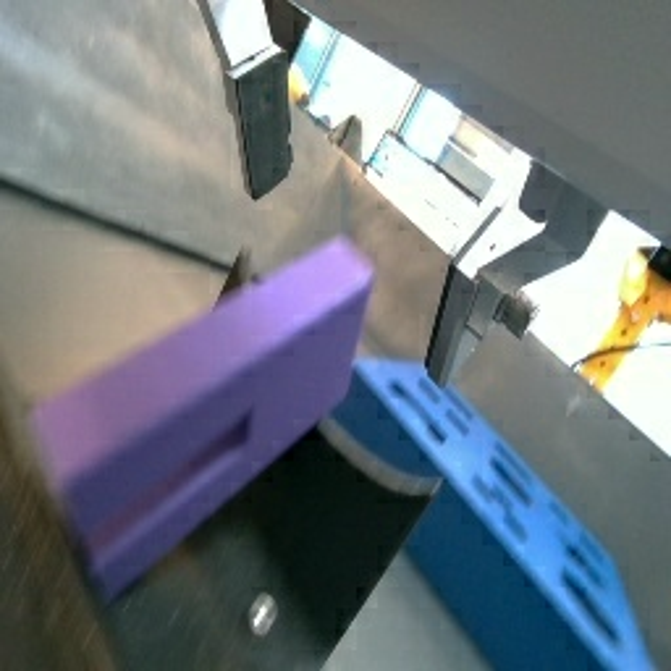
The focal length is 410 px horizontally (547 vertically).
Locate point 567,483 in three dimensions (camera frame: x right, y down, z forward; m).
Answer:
(0.290, 0.135, 0.491)

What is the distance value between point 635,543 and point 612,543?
0.073 feet

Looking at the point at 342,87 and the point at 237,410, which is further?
the point at 342,87

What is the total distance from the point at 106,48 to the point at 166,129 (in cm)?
6.2

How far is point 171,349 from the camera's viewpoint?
108 mm

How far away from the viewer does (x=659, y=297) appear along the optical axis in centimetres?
51.7

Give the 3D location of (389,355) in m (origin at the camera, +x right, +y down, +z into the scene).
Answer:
(0.090, 0.022, 0.599)

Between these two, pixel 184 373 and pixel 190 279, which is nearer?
pixel 184 373

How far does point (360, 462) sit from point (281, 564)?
0.165 feet

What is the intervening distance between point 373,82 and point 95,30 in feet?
11.940

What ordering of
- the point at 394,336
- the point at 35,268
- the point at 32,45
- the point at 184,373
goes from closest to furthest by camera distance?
the point at 184,373 → the point at 35,268 → the point at 32,45 → the point at 394,336

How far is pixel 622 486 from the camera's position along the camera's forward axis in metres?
0.470

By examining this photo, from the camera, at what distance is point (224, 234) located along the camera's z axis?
41.0 centimetres

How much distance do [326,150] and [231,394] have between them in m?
0.564

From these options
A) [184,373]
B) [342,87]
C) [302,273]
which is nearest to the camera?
[184,373]

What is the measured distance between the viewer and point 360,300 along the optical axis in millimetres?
141

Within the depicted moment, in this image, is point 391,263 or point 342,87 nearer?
point 391,263

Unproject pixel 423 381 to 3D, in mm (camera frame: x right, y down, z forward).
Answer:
(92, 33, 393)

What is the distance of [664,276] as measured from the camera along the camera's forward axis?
51.6cm

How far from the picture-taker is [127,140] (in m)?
0.323

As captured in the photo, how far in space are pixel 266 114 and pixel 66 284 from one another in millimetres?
151

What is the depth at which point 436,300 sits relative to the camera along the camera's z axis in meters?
0.594

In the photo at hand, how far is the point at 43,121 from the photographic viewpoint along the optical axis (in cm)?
26.9
